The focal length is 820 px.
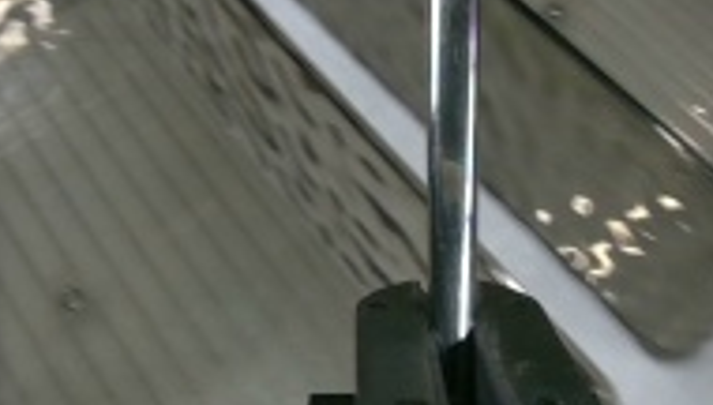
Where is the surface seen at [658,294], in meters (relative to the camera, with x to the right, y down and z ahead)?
(0.084, 0.026, 0.224)

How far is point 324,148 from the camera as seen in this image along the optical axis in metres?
0.218

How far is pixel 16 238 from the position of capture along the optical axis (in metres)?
0.258

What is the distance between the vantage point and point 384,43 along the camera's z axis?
0.283 m

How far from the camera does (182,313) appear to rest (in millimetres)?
245

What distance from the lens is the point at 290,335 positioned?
241mm

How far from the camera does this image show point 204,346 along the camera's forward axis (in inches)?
9.39

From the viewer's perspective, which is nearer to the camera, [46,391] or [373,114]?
[46,391]

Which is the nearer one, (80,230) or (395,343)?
(395,343)

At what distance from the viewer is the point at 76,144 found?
0.279m

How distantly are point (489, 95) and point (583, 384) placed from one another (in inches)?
6.77

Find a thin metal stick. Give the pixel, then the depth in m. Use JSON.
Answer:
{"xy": [452, 106], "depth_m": 0.094}

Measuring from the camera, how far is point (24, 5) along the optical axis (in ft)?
1.029

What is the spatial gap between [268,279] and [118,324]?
4.7cm

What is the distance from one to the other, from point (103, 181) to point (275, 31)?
0.093 metres

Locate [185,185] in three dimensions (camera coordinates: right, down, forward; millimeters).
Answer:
(-56, -5, 270)

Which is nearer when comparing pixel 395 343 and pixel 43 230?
pixel 395 343

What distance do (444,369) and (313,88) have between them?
122mm
